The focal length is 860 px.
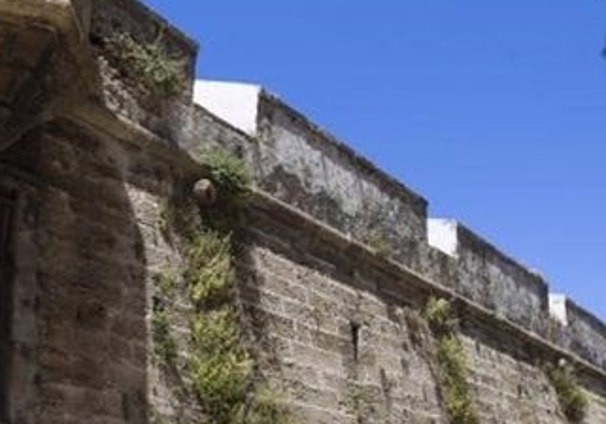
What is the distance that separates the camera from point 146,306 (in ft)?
19.9

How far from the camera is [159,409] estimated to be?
5925mm

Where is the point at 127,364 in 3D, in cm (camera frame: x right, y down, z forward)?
(-119, 104, 576)

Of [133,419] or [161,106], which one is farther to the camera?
[161,106]

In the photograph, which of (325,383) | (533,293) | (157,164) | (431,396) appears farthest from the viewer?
(533,293)

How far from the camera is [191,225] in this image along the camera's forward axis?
6.79m

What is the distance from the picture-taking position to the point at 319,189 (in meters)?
8.67

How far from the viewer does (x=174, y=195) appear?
266 inches

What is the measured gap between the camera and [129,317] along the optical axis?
19.3ft

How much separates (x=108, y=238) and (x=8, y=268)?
92cm

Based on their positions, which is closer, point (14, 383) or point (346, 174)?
point (14, 383)

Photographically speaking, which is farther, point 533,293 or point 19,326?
point 533,293

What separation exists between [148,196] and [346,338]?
2.95 metres

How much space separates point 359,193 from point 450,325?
2254 mm

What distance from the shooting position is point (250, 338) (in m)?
7.12

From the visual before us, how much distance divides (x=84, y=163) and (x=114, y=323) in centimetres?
113

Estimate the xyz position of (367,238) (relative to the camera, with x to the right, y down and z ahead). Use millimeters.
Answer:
(674, 286, 9331)

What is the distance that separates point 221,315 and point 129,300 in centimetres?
97

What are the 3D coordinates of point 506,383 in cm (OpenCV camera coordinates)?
(273, 232, 1187)

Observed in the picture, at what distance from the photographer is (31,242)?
17.3ft

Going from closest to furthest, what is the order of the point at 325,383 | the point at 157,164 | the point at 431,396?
the point at 157,164
the point at 325,383
the point at 431,396

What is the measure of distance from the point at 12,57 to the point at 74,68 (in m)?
0.42

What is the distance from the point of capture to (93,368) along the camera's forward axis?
547 cm
